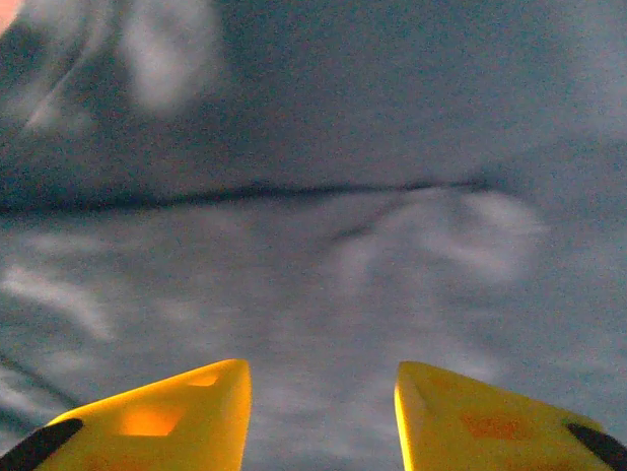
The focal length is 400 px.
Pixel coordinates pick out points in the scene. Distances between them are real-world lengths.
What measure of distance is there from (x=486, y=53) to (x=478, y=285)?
0.285ft

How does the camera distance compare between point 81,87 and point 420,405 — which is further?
point 81,87

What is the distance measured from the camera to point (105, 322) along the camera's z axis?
0.145 metres

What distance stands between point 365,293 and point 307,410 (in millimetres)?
60

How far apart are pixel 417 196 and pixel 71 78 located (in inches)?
4.62

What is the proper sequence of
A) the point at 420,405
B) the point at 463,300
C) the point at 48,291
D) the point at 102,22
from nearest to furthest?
1. the point at 420,405
2. the point at 102,22
3. the point at 48,291
4. the point at 463,300

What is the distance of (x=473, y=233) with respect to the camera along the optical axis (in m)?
0.151

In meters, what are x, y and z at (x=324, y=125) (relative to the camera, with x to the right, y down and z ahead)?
(0.004, -0.036, 0.130)

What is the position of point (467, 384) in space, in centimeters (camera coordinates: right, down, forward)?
(3.0, 2.9, 7.6)

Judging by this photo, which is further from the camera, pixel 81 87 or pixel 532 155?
pixel 532 155

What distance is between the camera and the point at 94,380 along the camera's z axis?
15.3 centimetres

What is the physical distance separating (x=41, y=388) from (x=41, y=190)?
8.0cm

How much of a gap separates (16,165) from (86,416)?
95mm

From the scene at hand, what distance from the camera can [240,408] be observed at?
8.8 cm

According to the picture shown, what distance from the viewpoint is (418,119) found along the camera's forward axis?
0.437 ft

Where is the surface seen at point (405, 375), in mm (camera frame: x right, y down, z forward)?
(20, 31, 87)

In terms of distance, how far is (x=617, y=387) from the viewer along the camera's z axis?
189mm

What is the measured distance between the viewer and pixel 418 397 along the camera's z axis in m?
0.077

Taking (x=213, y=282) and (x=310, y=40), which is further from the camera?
(x=213, y=282)

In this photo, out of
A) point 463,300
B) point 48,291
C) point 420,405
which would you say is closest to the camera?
point 420,405

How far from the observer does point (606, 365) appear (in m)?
0.184

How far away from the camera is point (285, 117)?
0.128m

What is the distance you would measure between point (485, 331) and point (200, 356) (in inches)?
4.69
